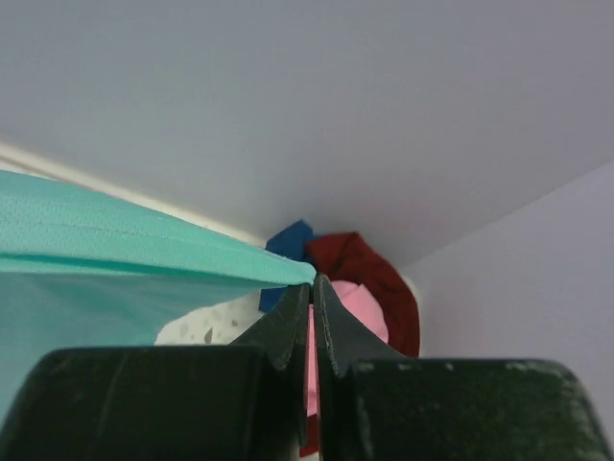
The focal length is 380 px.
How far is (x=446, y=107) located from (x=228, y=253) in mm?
371

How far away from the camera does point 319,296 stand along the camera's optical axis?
11.5 centimetres

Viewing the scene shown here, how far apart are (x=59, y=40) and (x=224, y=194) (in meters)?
0.276

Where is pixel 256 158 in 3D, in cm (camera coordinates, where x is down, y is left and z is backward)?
(-10.6, 7.9, -51.7)

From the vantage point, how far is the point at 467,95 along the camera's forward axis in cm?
40.2

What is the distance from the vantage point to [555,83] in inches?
14.96

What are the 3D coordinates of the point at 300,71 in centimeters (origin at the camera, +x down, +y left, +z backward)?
(-17.4, 1.5, -39.8)

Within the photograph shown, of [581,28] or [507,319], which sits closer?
[581,28]

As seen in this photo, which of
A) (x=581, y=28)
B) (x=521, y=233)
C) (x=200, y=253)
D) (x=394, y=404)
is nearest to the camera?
(x=394, y=404)

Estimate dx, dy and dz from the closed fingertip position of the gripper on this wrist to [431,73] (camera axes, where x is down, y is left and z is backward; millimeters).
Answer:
(-185, -121, -235)

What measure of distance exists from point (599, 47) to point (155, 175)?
1.837 ft

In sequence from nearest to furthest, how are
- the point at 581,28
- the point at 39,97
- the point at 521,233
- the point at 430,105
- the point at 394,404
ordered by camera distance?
the point at 394,404
the point at 581,28
the point at 430,105
the point at 39,97
the point at 521,233

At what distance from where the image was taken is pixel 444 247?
2.147 feet

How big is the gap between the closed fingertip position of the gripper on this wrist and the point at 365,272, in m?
0.471

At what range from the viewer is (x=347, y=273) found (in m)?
0.595

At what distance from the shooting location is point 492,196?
1.740 feet

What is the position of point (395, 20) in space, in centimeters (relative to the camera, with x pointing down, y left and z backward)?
(-19.9, -7.5, -34.6)

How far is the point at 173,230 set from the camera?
0.386 feet

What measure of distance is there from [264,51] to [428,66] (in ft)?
0.549

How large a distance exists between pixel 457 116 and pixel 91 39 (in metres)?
0.403

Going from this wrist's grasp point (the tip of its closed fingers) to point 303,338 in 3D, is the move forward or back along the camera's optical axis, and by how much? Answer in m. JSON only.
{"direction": "back", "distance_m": 0.064}

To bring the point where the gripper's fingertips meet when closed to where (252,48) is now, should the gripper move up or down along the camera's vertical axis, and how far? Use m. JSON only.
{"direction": "up", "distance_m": 0.209}

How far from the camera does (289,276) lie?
132mm

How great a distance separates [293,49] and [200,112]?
147mm

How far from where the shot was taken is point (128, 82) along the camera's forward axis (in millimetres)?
432

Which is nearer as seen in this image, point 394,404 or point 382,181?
point 394,404

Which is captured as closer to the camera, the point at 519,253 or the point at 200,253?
the point at 200,253
